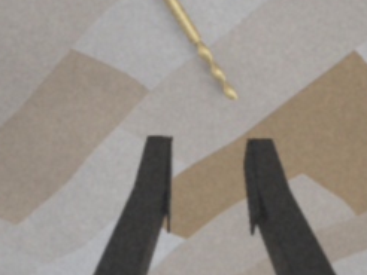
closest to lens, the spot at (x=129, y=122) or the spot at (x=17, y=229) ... The spot at (x=129, y=122)
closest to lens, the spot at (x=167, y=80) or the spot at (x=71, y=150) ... The spot at (x=167, y=80)
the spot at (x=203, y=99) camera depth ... 177 mm
